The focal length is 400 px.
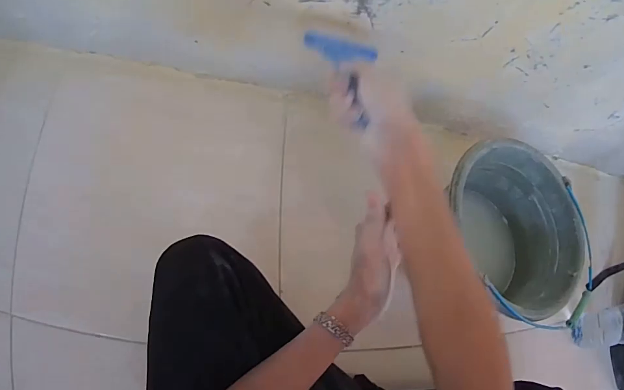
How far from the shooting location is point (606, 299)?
73.5 cm

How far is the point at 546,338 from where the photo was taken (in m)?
0.711

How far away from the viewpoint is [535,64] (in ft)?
1.784

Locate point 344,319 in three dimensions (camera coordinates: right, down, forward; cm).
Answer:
(2.6, 11.5, 36.0)

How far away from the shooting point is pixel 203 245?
378mm

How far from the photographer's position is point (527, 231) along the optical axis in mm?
621

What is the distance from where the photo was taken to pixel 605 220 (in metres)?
0.875

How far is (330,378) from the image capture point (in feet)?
1.496

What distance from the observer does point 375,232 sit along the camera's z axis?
1.175ft

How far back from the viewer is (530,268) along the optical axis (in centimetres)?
60.6

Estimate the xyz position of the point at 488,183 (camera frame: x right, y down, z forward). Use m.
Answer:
(0.298, -0.016, 0.633)
